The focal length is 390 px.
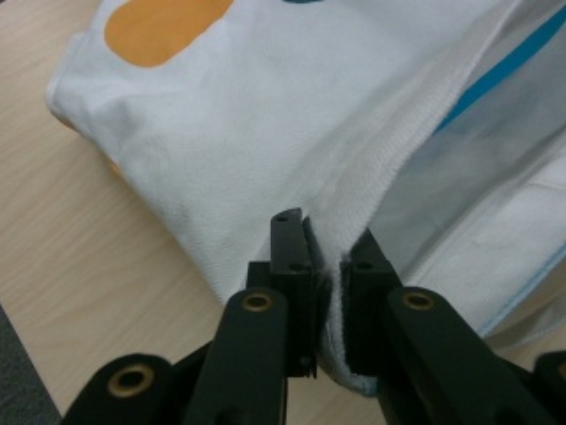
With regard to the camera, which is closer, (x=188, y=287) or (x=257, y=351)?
(x=257, y=351)

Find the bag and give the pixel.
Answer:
(262, 115)

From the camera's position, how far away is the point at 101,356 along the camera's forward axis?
9.14 inches

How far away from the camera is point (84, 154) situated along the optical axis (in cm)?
29.9

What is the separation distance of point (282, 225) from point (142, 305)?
0.565 ft

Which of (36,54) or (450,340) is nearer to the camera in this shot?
(450,340)

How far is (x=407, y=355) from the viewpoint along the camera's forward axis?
0.203 feet

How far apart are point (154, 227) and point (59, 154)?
10.9 centimetres

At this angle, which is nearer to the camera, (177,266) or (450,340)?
(450,340)

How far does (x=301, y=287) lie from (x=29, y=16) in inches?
17.62

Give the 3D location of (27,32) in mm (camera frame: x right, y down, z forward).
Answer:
(-248, -174, 370)

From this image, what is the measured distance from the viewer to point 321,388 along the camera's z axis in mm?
211

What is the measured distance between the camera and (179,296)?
9.64 inches

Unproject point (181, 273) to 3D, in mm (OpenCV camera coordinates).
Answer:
(-67, 40, 251)

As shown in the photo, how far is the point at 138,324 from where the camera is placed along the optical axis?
23.9cm

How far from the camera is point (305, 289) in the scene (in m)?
0.08

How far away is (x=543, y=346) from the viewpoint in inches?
8.45

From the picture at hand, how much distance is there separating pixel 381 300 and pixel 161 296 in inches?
7.72
